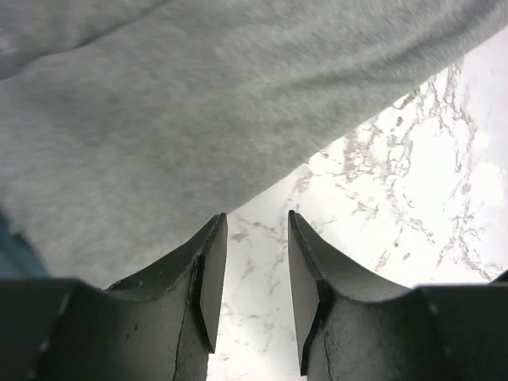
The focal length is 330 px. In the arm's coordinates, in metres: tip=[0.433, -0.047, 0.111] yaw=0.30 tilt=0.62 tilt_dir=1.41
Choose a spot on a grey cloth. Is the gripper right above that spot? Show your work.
Grey cloth: at (149, 99)
Spot straight below the gripper: (217, 164)
Error right in the picture ~ -0.041 m
Error up in the picture ~ 0.048 m
Picture right, in the arm's axes = (cos(yaw), sin(yaw)) = (cos(0.30), sin(0.30)) = (0.955, 0.296)
Picture up, in the arm's axes = (-sin(yaw), cos(yaw)) = (-0.296, 0.955)
Move = error right * picture right + error up * picture up = -0.041 * (0.955, 0.296) + 0.048 * (-0.296, 0.955) = (-0.053, 0.034) m
Goal = tip + move = (0.433, -0.047) + (-0.053, 0.034) = (0.380, -0.013) m
Length of the move = sqrt((-0.053)**2 + 0.034**2) = 0.063 m
Lined up (within 0.02 m)? 0.063 >= 0.02, so no
